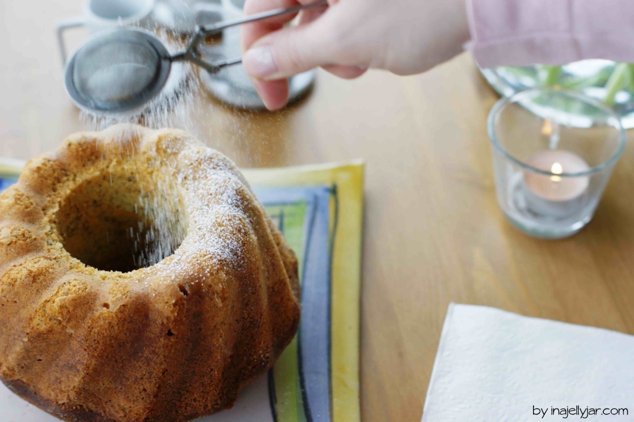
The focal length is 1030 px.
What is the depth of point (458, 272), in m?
0.53
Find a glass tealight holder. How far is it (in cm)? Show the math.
Position in the image: (553, 159)
Endpoints: (544, 237), (560, 90)
Size in pixels = √((560 − 544)² + (237 − 90)²) = 148 px
Actual size ≈ 8.1 cm
Depth = focal length × actual size ÷ size in pixels = 1030 × 8.1 ÷ 148 = 56.4 cm
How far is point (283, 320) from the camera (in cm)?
48.5
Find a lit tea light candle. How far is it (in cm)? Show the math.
Position in the image: (555, 184)
Endpoints: (546, 216), (564, 150)
Size in pixels = √((564 − 546)² + (216 − 150)²) = 68 px
Actual size ≈ 3.6 cm
Depth = focal length × actual size ÷ size in pixels = 1030 × 3.6 ÷ 68 = 54.5 cm
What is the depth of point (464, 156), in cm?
59.1
